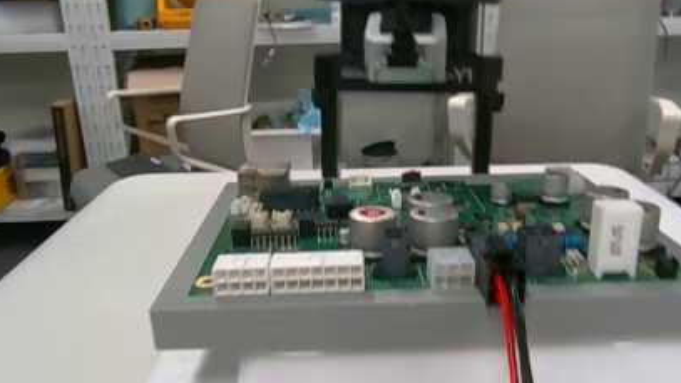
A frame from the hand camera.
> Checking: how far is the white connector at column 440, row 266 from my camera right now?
23.0 cm
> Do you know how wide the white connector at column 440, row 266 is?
1.7 cm
